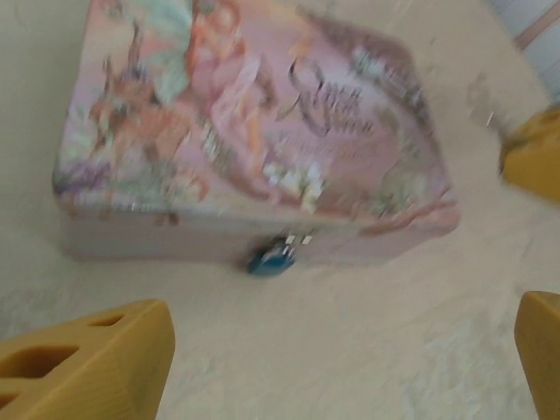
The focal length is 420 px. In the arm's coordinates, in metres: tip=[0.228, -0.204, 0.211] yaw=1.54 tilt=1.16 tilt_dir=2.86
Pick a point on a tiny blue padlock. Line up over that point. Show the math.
Tiny blue padlock: pixel (271, 260)
Spot straight below the gripper: (169, 402)
Error right in the image ~ 0.036 m
Error up in the image ~ 0.076 m
Image right, in the arm's axes = (cos(yaw), sin(yaw)) = (cos(1.54), sin(1.54)) = (0.031, 1.000)
Image up, in the arm's axes = (-sin(yaw), cos(yaw)) = (-1.000, 0.031)
Move = error right * image right + error up * image up = 0.036 * (0.031, 1.000) + 0.076 * (-1.000, 0.031) = (-0.075, 0.038) m
Target = tip + move = (0.228, -0.204) + (-0.075, 0.038) = (0.153, -0.166) m
Distance to move = sqrt((-0.075)**2 + 0.038**2) = 0.084 m
Lined up already (within 0.02 m)? 0.084 >= 0.02, so no
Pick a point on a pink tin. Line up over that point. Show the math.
Pink tin: pixel (238, 118)
Spot straight below the gripper: (169, 402)
Error right in the image ~ -0.010 m, after correcting for the viewing angle (in raw pixels, the point is right of the landing spot)
Error up in the image ~ 0.137 m
Image right, in the arm's axes = (cos(yaw), sin(yaw)) = (cos(1.54), sin(1.54)) = (0.031, 1.000)
Image up, in the arm's axes = (-sin(yaw), cos(yaw)) = (-1.000, 0.031)
Move = error right * image right + error up * image up = -0.010 * (0.031, 1.000) + 0.137 * (-1.000, 0.031) = (-0.137, -0.006) m
Target = tip + move = (0.228, -0.204) + (-0.137, -0.006) = (0.091, -0.210) m
Distance to move = sqrt((-0.137)**2 + (-0.006)**2) = 0.137 m
Lined up already (within 0.02 m)? 0.137 >= 0.02, so no
